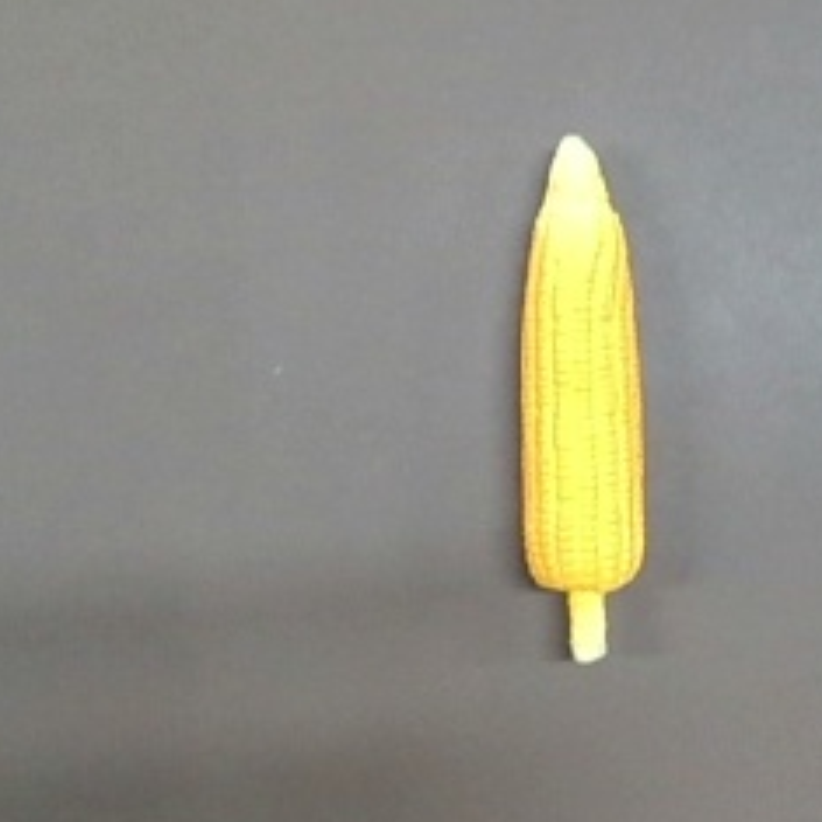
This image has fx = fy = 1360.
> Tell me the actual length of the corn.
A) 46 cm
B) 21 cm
B)
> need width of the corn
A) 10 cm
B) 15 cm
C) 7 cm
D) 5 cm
D)
